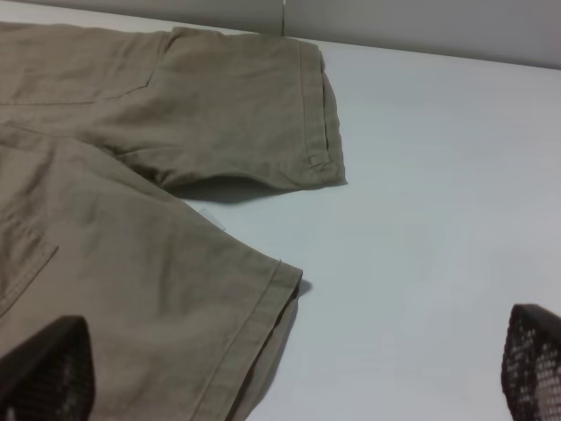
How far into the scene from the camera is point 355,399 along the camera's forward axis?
0.37 meters

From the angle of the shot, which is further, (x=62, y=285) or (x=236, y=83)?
(x=236, y=83)

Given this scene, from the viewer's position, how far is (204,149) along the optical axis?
0.50 metres

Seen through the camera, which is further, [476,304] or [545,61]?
[545,61]

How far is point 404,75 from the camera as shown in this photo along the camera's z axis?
0.62m

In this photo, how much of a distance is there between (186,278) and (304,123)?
20.9 centimetres

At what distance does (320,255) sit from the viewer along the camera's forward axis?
1.451 ft

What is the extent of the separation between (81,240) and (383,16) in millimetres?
437

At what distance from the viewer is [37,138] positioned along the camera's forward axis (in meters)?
0.48

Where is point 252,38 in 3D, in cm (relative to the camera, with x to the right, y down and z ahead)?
(-3.2, -19.7, 62.5)

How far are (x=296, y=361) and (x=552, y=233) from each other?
0.26 metres

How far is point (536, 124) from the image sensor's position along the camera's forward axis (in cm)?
56.8

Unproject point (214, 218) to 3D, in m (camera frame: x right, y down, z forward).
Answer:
(-0.056, 0.006, 0.462)

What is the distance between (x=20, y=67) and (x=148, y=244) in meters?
0.28

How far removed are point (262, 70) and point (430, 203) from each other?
0.788 ft

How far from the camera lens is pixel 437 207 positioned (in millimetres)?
484

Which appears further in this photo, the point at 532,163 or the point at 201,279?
the point at 532,163

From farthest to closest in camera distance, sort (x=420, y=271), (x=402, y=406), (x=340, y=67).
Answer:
(x=340, y=67) > (x=420, y=271) > (x=402, y=406)

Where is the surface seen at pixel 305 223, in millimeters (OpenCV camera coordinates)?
(21, 11, 464)

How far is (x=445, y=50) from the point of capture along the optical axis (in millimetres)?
670

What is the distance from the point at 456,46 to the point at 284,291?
421mm

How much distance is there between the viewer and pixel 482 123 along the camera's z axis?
1.852ft

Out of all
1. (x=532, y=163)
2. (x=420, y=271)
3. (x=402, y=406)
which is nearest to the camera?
(x=402, y=406)
